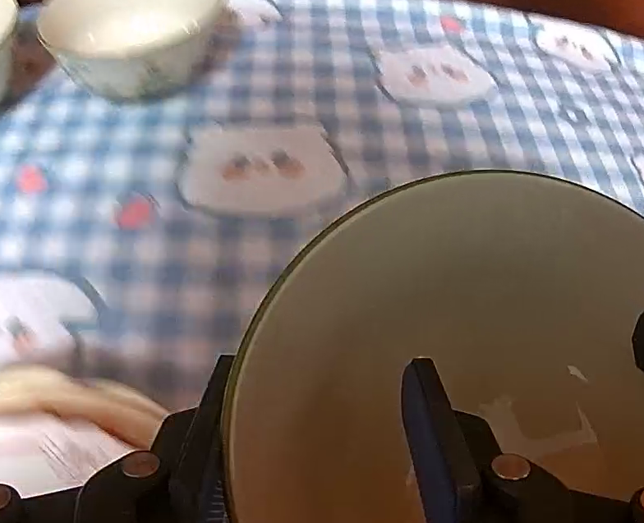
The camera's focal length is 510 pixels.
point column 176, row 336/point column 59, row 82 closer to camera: point column 176, row 336
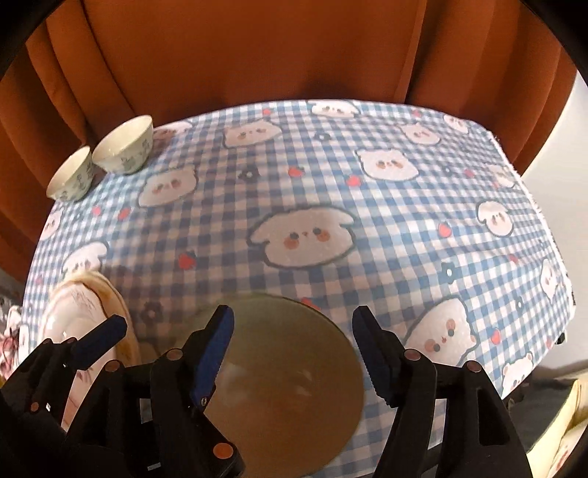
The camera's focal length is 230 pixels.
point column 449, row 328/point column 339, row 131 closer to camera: point column 449, row 328
